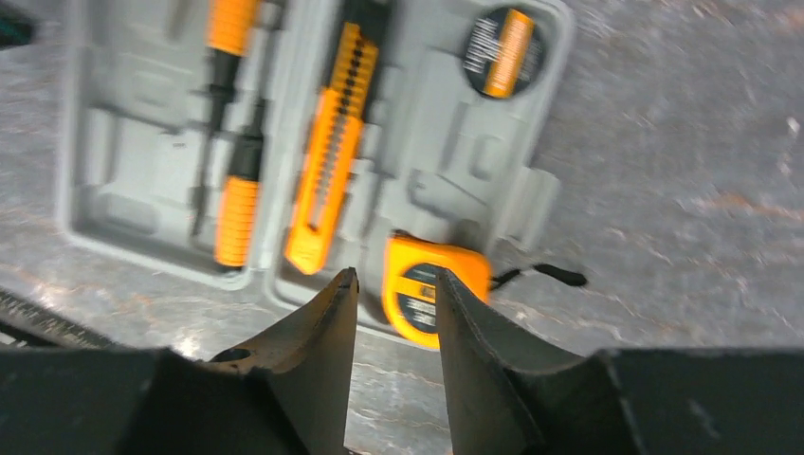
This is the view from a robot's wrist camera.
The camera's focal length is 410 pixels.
Dragging a cursor across the photo from the left edge to the right edge, which would it pass first, the tape measure @ 417,256 or the screwdriver @ 225,27?

the screwdriver

If the camera pans left, does the screwdriver @ 225,27 leave the frame later or earlier than whatever is at the centre right now?

later

